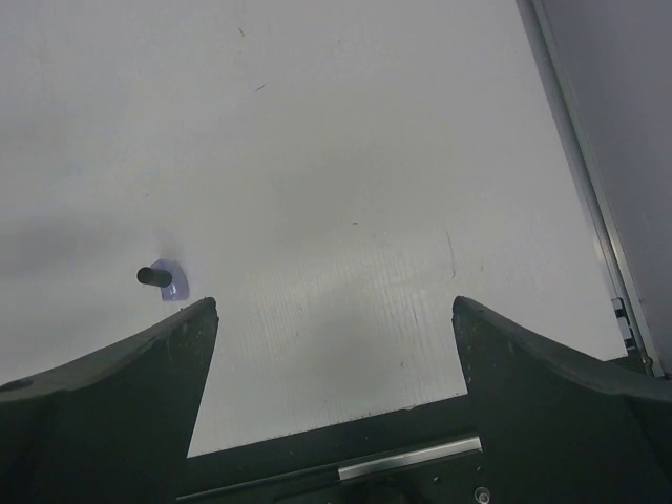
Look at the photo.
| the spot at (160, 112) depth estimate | 41.7 cm. |
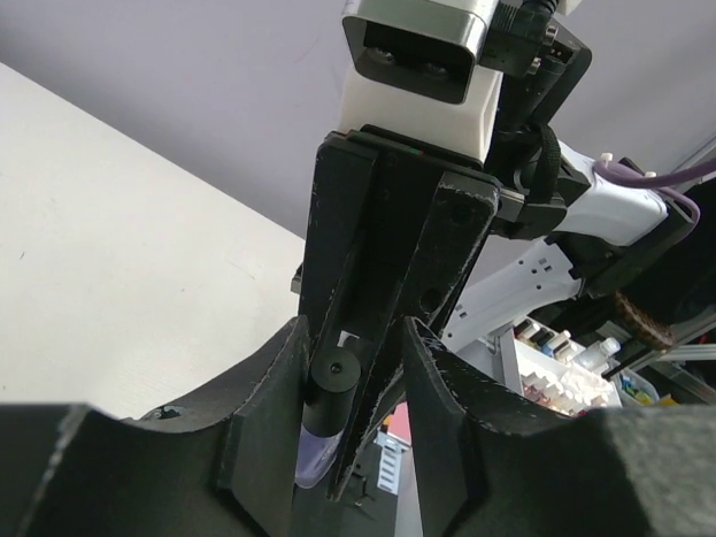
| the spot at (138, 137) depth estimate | 75.6 cm. |
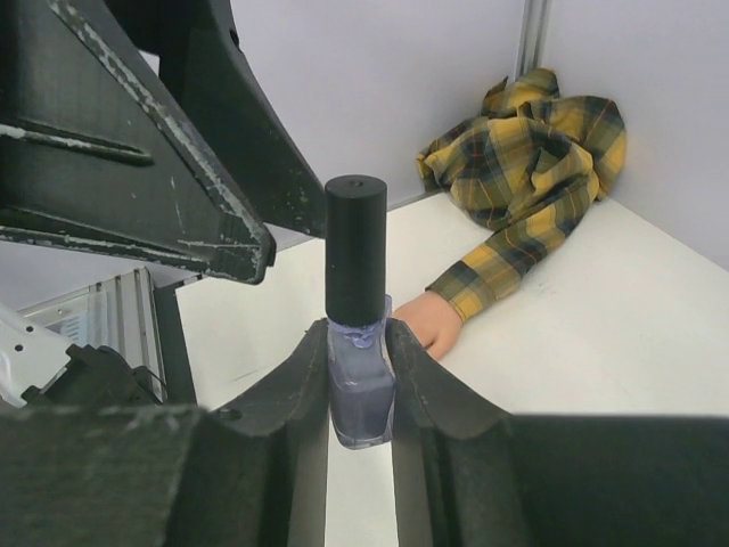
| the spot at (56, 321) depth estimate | 65.8 cm. |
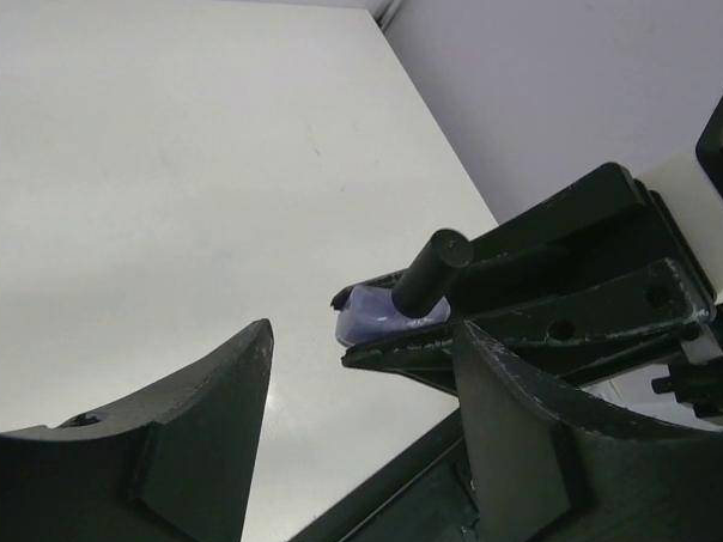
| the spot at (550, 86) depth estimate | 75.5 cm. |
